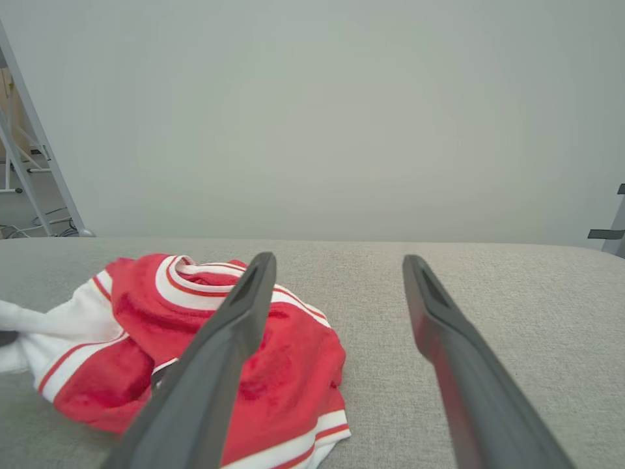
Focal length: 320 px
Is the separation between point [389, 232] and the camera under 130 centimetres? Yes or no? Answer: yes
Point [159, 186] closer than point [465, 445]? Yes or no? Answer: no
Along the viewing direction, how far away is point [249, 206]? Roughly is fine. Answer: It's 69 centimetres away.
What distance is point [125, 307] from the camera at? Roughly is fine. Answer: Roughly 24 centimetres from the viewpoint.
